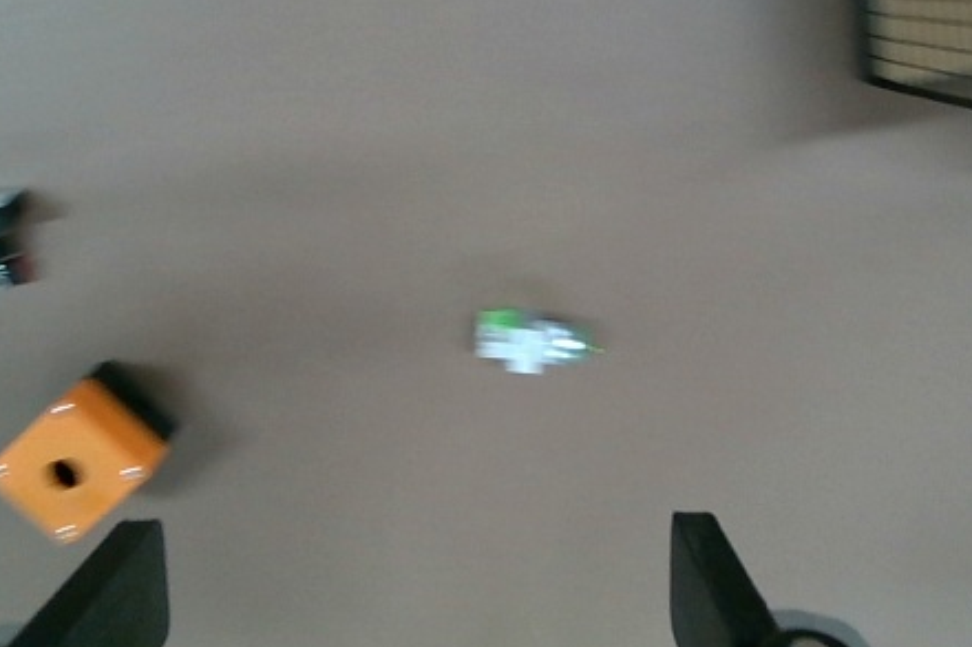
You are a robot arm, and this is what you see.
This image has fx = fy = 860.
(1) The gripper must shift which way to line up with the orange box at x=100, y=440, left or right?
Solution: Easy: left.
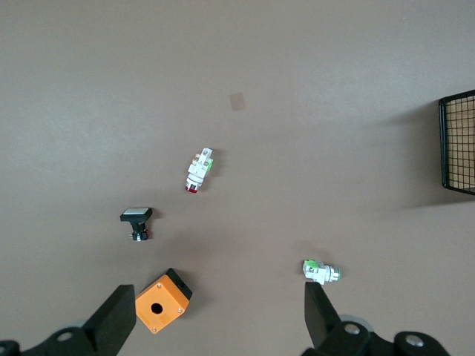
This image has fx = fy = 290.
(2) The gripper must shift which way to line up with the orange box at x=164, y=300, left or right?
Solution: Easy: left.
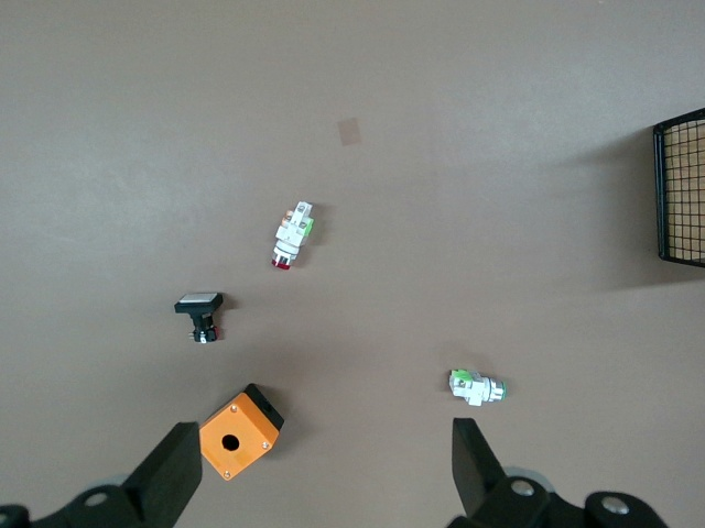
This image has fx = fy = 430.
(3) The gripper must shift which way to line up with the orange box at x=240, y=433, left or right?
Solution: Easy: left.
